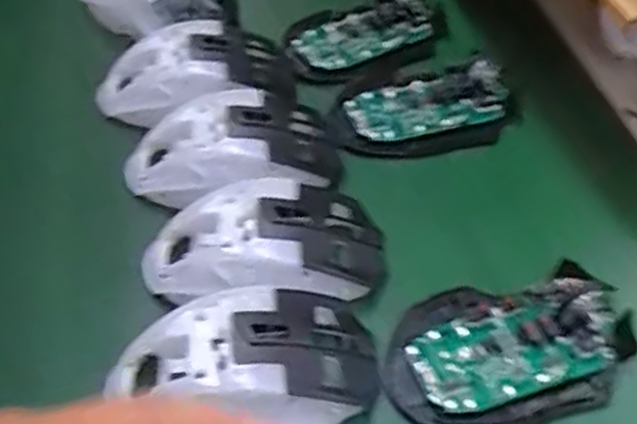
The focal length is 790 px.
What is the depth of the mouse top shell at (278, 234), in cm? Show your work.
Edge pixels: (141, 261), (384, 257)
Real span ≈ 11.6 cm
Apparent span = √((384 - 141)² + (261 - 257)²) = 243 px
Distance = focal length × real span / apparent span = 790 × 11.6 / 243 = 37.7 cm
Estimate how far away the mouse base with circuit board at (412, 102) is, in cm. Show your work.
Edge pixels: (332, 134), (511, 93)
Real span ≈ 10.7 cm
Apparent span = √((511 - 332)² + (134 - 93)²) = 184 px
Distance = focal length × real span / apparent span = 790 × 10.7 / 184 = 45.9 cm
